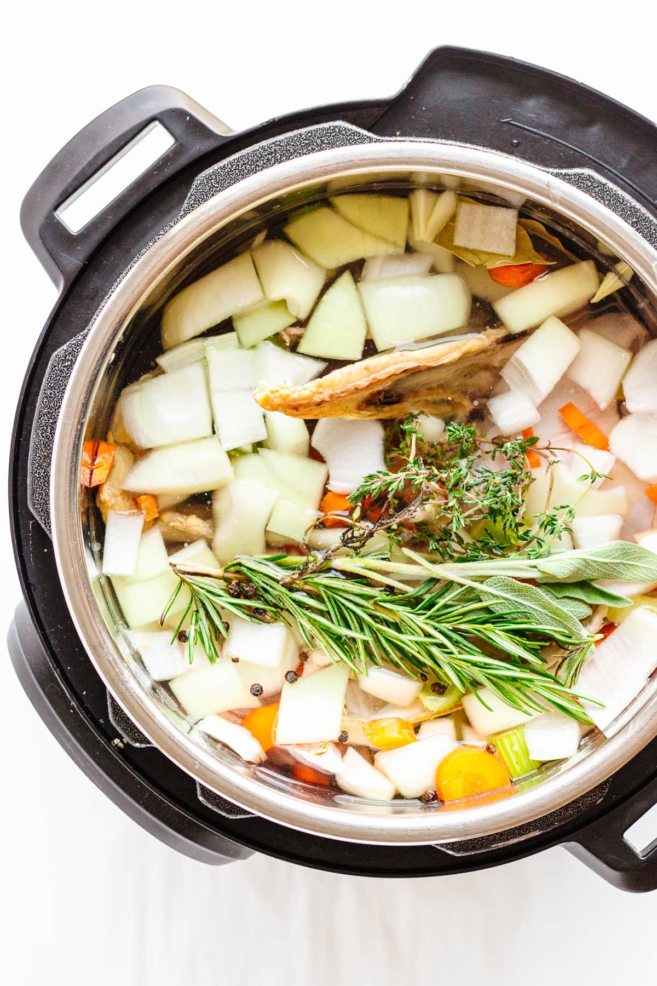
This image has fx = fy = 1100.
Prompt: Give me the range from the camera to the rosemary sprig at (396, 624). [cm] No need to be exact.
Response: ~40cm

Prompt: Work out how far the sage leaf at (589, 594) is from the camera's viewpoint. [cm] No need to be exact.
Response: ~40cm

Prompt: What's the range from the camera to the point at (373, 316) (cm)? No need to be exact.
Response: ~40cm

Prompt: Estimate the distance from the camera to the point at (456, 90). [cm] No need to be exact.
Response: ~39cm

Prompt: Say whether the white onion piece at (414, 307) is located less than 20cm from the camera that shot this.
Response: nope

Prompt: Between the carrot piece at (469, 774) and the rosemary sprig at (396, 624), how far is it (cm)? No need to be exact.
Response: ~6cm

